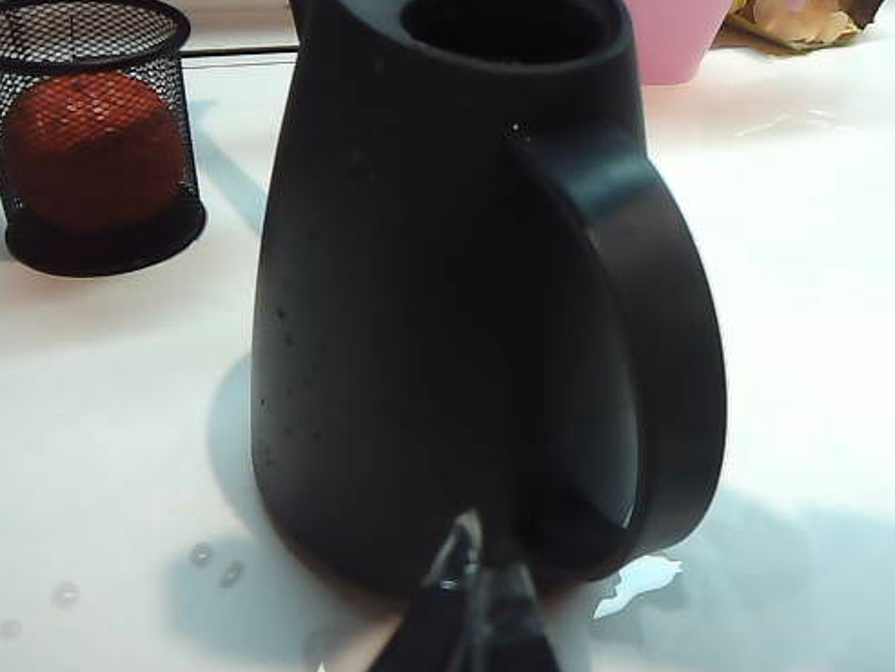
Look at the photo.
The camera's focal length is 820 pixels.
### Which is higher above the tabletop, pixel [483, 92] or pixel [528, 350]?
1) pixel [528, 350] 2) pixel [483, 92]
2

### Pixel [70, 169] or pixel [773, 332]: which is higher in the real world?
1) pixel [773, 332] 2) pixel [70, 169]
2

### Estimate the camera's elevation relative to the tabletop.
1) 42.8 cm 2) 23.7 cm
2

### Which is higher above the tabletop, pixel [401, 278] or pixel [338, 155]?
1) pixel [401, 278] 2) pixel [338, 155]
2

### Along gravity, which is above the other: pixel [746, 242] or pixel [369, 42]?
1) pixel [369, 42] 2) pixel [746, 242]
1

